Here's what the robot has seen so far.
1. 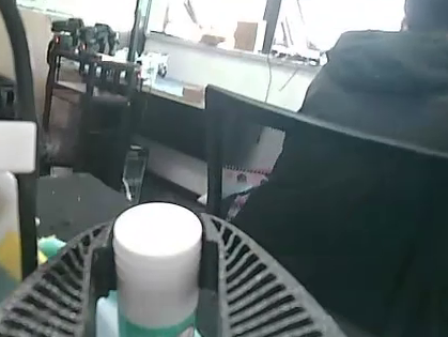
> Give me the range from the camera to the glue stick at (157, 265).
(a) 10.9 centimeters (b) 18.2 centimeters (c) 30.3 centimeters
(a)
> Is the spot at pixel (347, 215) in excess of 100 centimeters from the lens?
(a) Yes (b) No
(b)
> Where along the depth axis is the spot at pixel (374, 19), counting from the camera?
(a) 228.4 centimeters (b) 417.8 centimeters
(a)
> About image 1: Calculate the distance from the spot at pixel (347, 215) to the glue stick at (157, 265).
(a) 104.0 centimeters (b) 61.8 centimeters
(b)
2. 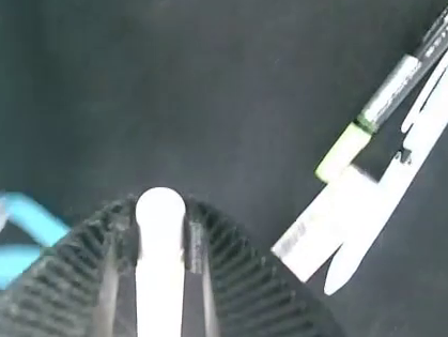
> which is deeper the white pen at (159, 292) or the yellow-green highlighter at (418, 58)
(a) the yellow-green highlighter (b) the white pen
(a)
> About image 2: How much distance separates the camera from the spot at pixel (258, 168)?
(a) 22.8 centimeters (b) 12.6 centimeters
(a)
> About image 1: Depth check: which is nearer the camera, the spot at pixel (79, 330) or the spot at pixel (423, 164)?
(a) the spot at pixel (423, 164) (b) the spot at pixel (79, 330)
(b)
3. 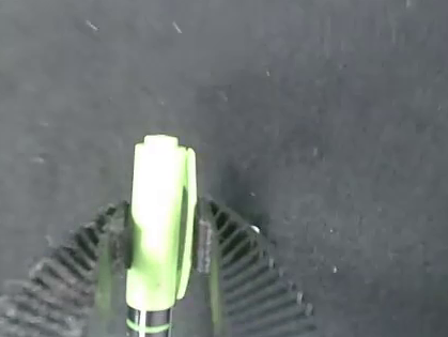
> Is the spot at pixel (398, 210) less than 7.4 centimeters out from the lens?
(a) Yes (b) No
(b)
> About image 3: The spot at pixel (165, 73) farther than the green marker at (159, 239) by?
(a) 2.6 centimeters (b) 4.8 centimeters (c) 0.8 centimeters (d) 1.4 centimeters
(a)
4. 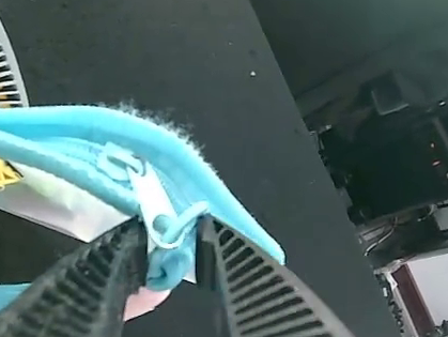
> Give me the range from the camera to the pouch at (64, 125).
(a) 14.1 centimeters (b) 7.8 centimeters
(a)
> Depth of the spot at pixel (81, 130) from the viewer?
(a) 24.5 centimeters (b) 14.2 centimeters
(b)
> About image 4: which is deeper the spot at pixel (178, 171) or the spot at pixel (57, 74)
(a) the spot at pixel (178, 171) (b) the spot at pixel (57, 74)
(b)
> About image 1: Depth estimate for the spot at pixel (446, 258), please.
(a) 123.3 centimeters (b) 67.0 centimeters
(b)
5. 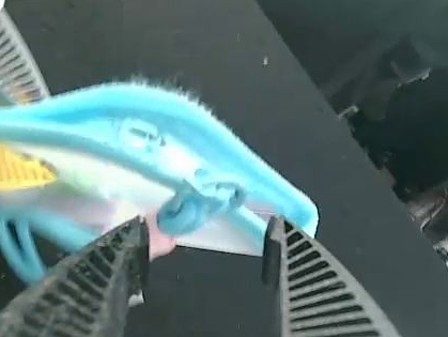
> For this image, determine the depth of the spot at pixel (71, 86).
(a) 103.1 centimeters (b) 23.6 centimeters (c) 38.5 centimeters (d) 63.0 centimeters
(c)
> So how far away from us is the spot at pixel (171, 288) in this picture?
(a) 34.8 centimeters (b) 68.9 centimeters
(a)
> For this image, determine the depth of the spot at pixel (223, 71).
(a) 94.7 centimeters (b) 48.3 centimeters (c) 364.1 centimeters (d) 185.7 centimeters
(b)
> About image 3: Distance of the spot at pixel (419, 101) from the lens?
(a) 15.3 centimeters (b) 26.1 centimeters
(a)
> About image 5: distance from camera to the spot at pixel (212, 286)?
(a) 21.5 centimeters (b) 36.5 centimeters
(b)
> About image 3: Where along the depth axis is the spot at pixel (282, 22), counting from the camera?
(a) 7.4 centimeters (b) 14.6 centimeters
(b)
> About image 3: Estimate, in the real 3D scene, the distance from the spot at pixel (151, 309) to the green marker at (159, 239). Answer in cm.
2.0 centimeters.
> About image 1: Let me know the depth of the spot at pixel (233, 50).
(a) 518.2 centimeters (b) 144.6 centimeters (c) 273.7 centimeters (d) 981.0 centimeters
(c)
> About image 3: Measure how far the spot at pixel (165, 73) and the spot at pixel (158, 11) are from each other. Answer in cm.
1.9 centimeters.
